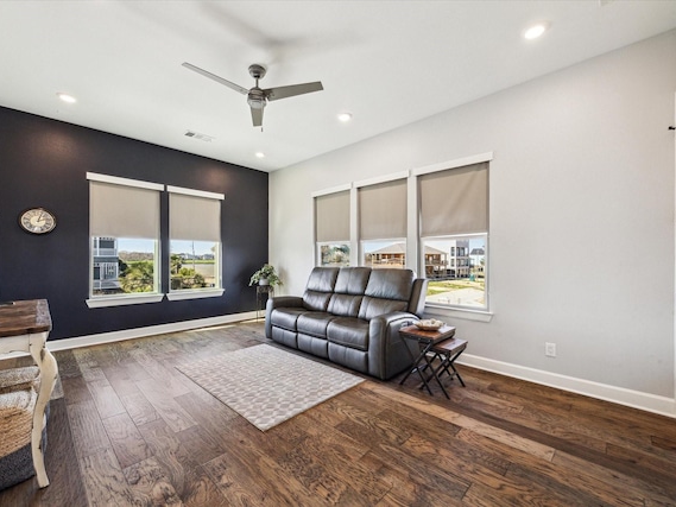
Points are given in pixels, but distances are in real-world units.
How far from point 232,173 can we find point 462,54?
14.6 feet

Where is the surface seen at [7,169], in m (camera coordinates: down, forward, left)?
(-1.05, 3.73, 4.10)

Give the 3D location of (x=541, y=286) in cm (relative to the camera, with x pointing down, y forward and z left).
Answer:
(33, 304, -202)

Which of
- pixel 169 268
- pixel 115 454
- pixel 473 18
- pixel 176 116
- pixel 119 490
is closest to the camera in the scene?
pixel 119 490

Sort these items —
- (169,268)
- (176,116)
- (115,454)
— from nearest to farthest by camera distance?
(115,454) → (176,116) → (169,268)

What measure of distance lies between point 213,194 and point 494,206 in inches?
181

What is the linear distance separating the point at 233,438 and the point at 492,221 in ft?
10.5

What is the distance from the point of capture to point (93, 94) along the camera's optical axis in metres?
3.37

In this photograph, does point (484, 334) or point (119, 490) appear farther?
point (484, 334)

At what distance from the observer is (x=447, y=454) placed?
194 cm

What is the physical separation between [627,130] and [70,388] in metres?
5.52

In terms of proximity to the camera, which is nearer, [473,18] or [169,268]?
[473,18]

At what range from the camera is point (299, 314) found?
4065mm

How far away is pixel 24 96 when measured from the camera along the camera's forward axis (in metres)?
3.43

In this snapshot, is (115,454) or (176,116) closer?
(115,454)

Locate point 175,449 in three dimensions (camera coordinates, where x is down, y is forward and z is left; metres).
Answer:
(1.29, 1.98, 1.07)

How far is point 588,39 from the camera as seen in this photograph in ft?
8.37

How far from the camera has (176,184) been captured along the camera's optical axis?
5.11 m

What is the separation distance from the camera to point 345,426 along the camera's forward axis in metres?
2.25

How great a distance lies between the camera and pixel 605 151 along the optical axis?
8.86 feet

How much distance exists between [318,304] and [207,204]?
2.86 meters

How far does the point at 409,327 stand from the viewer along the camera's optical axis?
3195 millimetres

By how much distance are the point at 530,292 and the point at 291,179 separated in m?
4.43
